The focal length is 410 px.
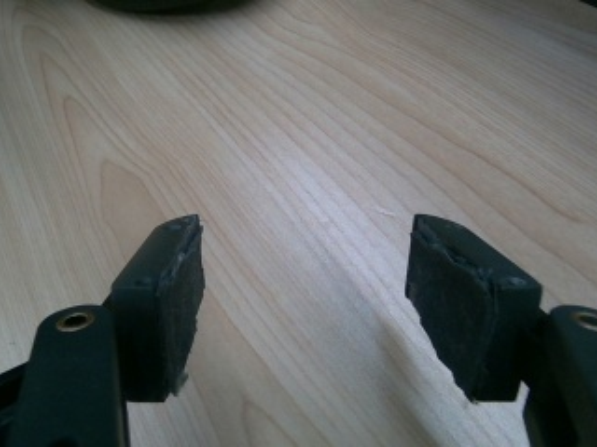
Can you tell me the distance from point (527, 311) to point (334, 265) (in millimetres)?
84

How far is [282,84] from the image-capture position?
19.8 centimetres

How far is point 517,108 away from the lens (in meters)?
0.174

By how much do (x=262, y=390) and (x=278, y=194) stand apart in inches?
2.97

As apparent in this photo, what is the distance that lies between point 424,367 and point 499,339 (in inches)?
2.52

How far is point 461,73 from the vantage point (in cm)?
18.8

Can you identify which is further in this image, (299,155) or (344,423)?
(299,155)

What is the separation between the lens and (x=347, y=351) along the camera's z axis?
0.438 ft

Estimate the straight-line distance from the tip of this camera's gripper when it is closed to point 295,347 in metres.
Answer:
0.042

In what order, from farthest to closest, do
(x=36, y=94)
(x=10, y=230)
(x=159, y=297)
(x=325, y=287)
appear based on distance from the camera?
(x=36, y=94) → (x=10, y=230) → (x=325, y=287) → (x=159, y=297)

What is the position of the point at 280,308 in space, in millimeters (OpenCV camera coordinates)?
(-6, 30, 143)

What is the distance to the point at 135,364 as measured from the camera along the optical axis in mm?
69

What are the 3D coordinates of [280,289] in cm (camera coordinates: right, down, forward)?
(-0.7, 2.4, 14.6)

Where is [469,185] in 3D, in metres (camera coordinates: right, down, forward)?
(0.065, -0.015, 0.159)

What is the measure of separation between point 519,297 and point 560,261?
89 mm

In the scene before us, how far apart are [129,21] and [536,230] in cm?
24.5

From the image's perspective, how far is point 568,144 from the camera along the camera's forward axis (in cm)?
16.3

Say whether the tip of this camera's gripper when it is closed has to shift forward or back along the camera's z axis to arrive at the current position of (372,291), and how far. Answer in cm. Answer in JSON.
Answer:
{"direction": "forward", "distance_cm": 3.0}

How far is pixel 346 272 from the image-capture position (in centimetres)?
14.7

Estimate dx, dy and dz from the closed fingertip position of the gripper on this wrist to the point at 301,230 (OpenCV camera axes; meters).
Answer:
(-0.001, -0.004, 0.045)

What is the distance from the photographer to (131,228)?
16.7cm

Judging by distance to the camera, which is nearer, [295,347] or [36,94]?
[295,347]

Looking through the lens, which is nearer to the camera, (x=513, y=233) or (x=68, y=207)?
(x=513, y=233)

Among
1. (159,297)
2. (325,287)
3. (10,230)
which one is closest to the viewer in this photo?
(159,297)

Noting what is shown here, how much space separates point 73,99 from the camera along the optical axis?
8.34 inches

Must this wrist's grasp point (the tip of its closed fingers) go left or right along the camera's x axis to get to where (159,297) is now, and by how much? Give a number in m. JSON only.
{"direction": "left", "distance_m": 0.025}

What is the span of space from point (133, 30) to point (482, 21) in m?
0.192
